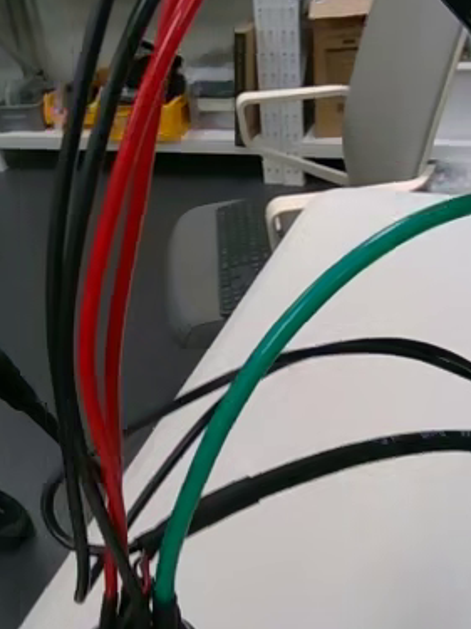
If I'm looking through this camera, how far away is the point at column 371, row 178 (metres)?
1.137 m
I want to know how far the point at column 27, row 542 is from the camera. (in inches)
53.2 in
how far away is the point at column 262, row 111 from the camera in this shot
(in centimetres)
255.8 cm
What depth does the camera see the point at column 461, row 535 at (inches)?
16.0 in
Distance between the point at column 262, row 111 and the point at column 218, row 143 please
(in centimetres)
24.0 cm
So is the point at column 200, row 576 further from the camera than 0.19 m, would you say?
yes
